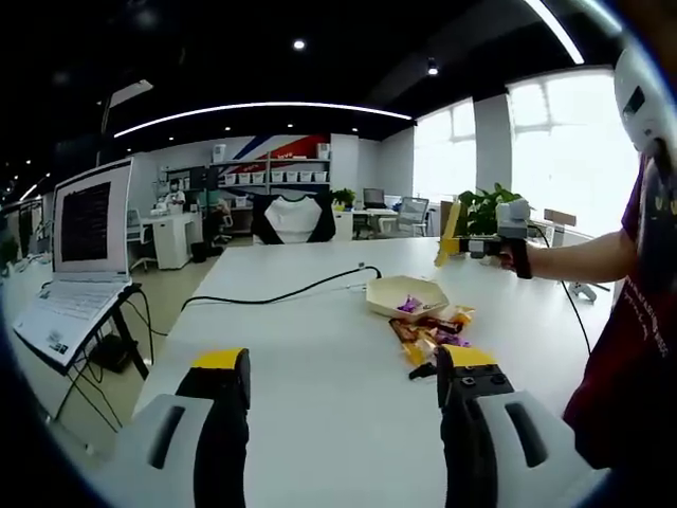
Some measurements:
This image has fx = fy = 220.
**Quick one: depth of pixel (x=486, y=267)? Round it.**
Depth: 3 ft.

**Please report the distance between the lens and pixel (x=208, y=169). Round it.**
Approximately 10 ft.

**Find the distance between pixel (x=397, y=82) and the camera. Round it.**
Maybe 8 ft.

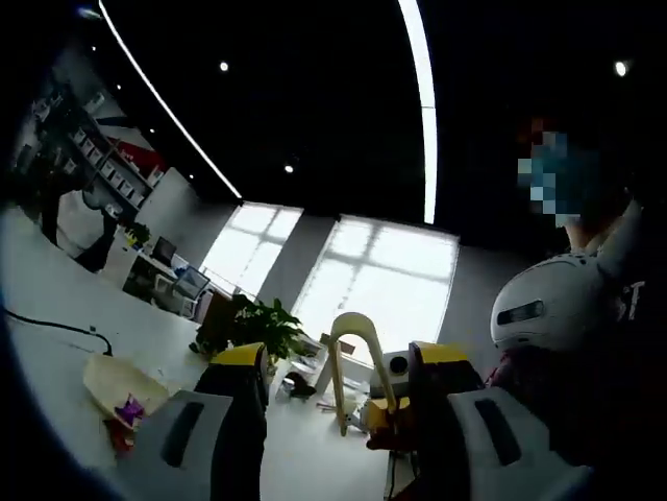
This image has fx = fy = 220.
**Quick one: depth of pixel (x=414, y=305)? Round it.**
Depth: 8 ft.

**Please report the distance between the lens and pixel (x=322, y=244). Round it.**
Approximately 10 ft.

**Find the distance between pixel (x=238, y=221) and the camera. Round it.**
Maybe 13 ft.

